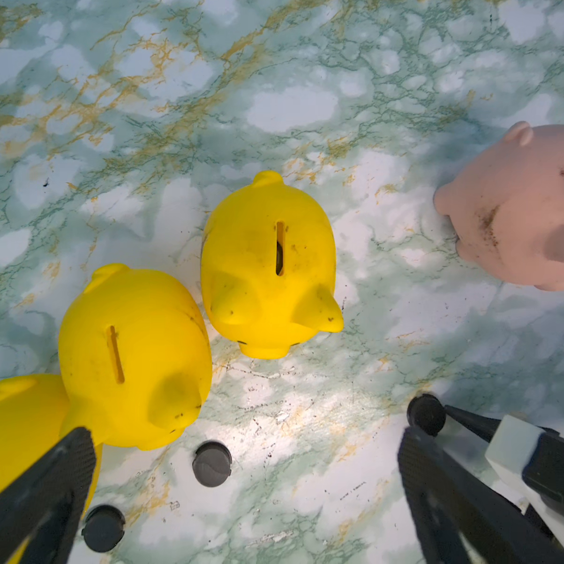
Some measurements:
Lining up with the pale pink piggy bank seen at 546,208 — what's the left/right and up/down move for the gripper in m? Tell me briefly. 0.204 metres right and 0.025 metres up, then it's aligned.
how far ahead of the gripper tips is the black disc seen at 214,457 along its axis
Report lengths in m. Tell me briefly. 0.118 metres more.
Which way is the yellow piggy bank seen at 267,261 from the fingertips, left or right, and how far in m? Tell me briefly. Looks like 0.017 metres right.
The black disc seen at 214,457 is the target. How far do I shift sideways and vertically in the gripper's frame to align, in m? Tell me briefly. Move the gripper 0.023 metres left and 0.182 metres down.
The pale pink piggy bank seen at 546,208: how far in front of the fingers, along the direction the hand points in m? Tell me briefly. Roughly 0.142 metres ahead of the tips.
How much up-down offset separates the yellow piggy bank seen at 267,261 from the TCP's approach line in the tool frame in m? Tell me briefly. Move 0.005 metres up.
